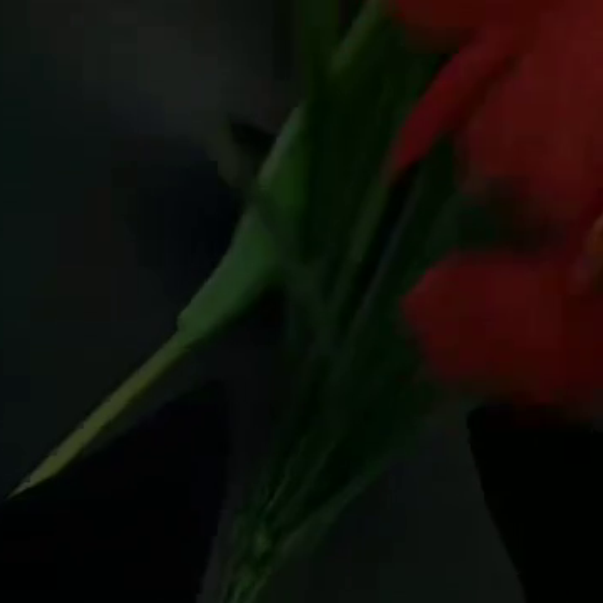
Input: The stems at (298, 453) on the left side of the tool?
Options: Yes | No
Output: Yes
